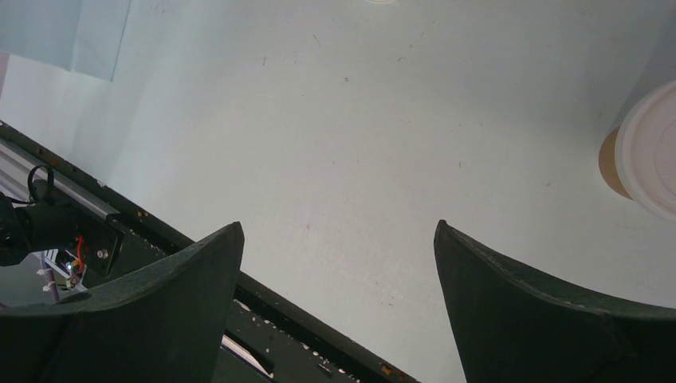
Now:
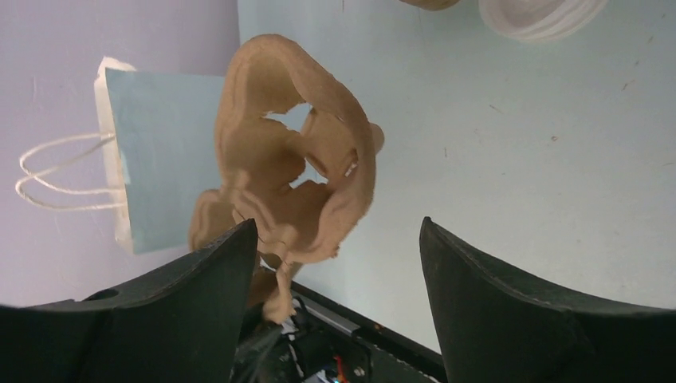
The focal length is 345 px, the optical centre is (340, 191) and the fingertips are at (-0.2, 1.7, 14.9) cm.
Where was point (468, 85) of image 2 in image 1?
[304, 10]
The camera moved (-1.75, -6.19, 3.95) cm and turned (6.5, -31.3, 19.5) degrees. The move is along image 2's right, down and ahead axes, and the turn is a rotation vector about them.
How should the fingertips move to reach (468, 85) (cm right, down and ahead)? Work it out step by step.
In image 1: (304, 10)
Lens distortion: small
Without the rotation = (304, 10) rotated by (-6.5, 31.3, -19.5) degrees = (441, 40)
Parallax in y = 40 − 85 = -45 px
Pixels from centre = 40 − 191 = -151 px
Depth = (focal length × move down − pixels from centre × move ahead) / parallax = (345 × (-6.19) − (-151) × 3.95) / (-45) = (-2135.55 − (-596.45)) / (-45) = -1539.1 / (-45) = 34.2 cm
Right of the camera = (x − centre x) × depth / focal length = (468 − 340) × 34.2 / 345 = 12.7 cm
Down from the camera = (y − centre y) × depth / focal length = (85 − 191) × 34.2 / 345 = -10.5 cm
Offset = (right, down, depth) − fingertips = (12.7, -10.5, 34.2) − (-0.2, 1.7, 14.9) = (12.9, -12.2, 19.3) cm
Between the fingers? no
